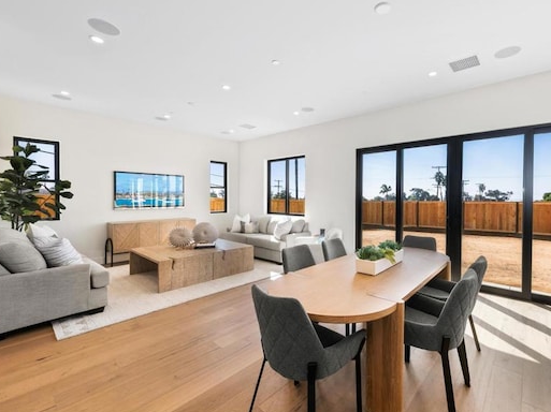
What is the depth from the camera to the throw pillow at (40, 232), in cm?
333.8
